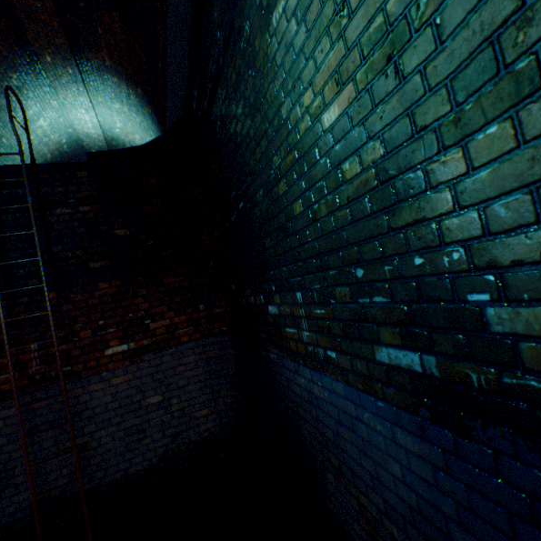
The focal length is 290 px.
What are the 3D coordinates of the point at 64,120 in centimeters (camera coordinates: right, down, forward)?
(-708, -517, 1000)

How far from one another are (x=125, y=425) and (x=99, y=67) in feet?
30.1

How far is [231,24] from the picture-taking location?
2176mm

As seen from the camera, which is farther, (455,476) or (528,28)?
(455,476)

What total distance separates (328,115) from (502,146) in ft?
2.66

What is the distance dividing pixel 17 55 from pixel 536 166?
10.8 m

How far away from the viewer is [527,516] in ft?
2.81

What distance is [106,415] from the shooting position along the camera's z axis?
3677 mm

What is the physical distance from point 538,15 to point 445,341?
881 millimetres

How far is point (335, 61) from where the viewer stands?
123 cm

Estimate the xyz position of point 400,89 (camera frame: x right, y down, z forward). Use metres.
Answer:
(0.44, -0.61, 0.96)

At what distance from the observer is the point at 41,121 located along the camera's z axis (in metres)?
9.45

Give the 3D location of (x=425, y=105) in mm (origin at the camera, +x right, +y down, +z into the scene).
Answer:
(486, -517, 889)

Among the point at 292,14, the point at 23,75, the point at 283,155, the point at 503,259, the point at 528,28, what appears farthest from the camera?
the point at 23,75

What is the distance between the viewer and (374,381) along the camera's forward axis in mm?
1417

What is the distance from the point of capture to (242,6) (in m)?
1.97

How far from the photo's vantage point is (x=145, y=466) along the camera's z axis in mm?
3769

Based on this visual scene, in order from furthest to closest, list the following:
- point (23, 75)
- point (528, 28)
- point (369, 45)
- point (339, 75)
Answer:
point (23, 75) > point (339, 75) > point (369, 45) > point (528, 28)

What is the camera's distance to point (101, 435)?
3640 millimetres

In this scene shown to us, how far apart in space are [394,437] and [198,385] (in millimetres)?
3203

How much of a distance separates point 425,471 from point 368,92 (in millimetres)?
1537

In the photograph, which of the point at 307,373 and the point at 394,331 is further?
the point at 307,373

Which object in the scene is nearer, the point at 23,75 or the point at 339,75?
the point at 339,75
